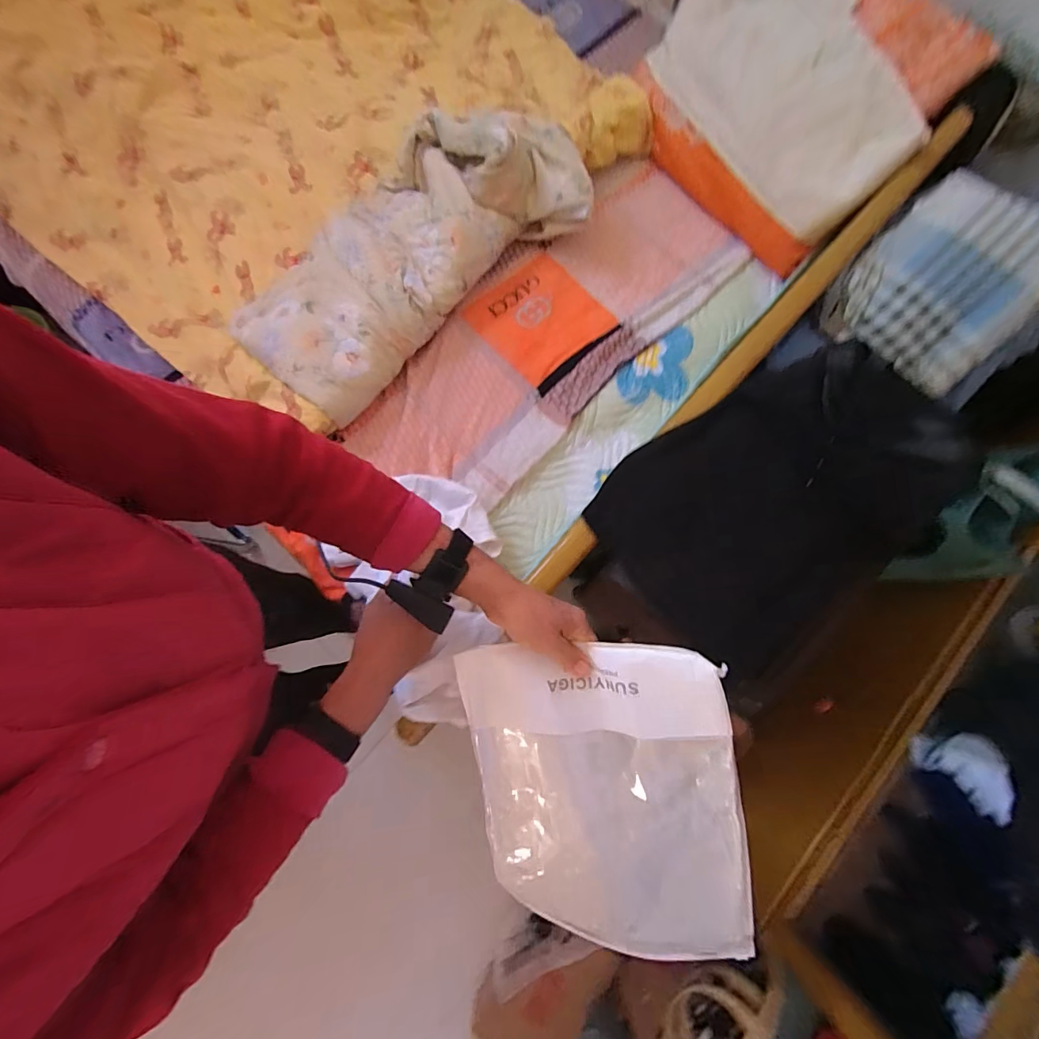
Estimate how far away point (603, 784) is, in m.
0.467
